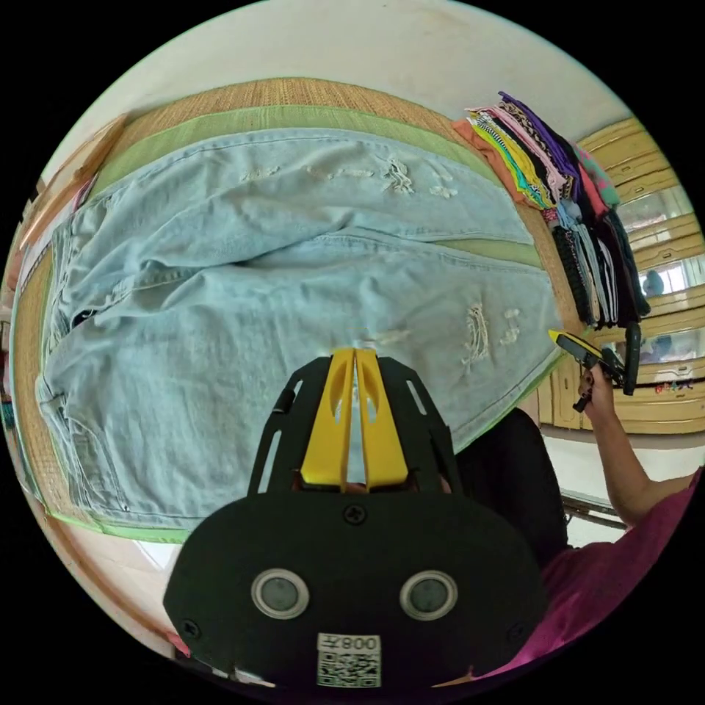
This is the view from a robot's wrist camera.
<question>what is distance of pixel (183, 410) to the camera
(Unit: mm) Number only.</question>
<answer>162</answer>
<question>Find the depth of pixel (247, 413). (Unit: mm) Number only.</question>
<answer>185</answer>
<question>Pixel (277, 248) is further than pixel (388, 419) by how much in mm? Number only.</question>
<answer>113</answer>
<question>Compute the depth of pixel (383, 204) in camera coordinates. (Unit: mm) Number only.</question>
<answer>262</answer>
<question>100 millimetres — is pixel (277, 188) closer than that to the camera?</question>
<answer>nope</answer>
<question>What's the range from the camera to pixel (222, 443) in mm? Number only.</question>
<answer>172</answer>
<question>I'd like to know the distance between pixel (277, 188) and pixel (277, 248). (Unit: mm) Number only.</question>
<answer>101</answer>
